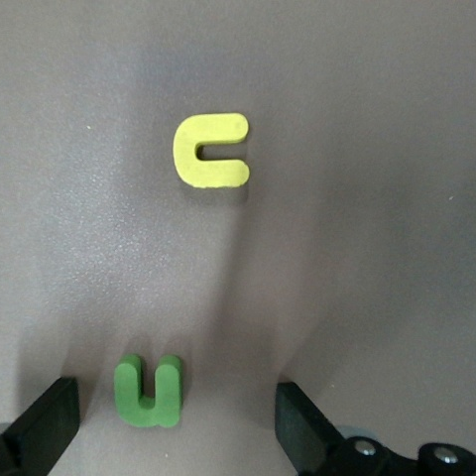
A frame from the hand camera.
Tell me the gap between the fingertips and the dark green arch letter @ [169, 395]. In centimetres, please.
3
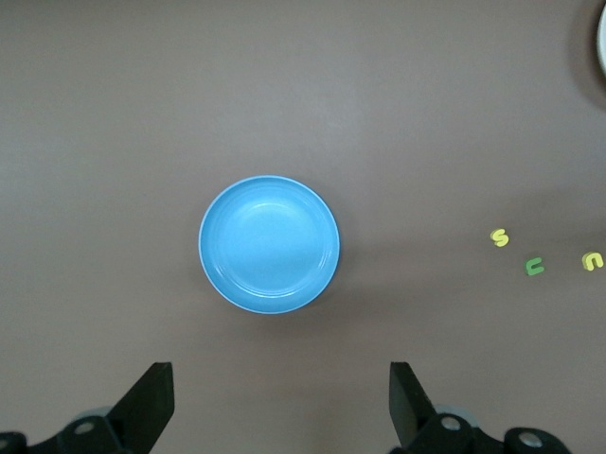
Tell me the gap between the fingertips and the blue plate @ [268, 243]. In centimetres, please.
37
